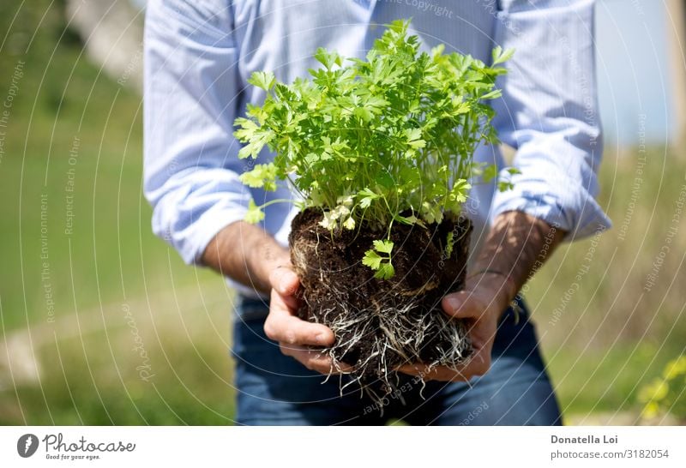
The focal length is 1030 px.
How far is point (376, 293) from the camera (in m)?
0.877
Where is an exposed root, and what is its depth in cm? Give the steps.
Pixel: (382, 306)
Edge pixels: (291, 249), (469, 354)
Apparent size = sqrt((469 - 291)^2 + (354 - 249)^2) = 207 px
Actual size ≈ 17.7 cm
Depth = focal length * actual size / apparent size = 1030 * 17.7 / 207 = 88.1 cm
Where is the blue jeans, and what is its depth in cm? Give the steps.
Pixel: (410, 399)
Edge pixels: (237, 381), (554, 393)
Apparent size = sqrt((554 - 237)^2 + (393 - 381)^2) = 317 px
Actual size ≈ 31.7 cm
Depth = focal length * actual size / apparent size = 1030 * 31.7 / 317 = 103.0 cm
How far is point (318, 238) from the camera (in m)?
0.877
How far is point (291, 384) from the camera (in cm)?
103.0
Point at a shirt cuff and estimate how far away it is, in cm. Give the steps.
Pixel: (553, 205)
Edge pixels: (496, 193), (610, 221)
Apparent size = sqrt((610 - 496)^2 + (221 - 193)^2) = 117 px
Actual size ≈ 11.3 cm
Depth = focal length * actual size / apparent size = 1030 * 11.3 / 117 = 99.5 cm
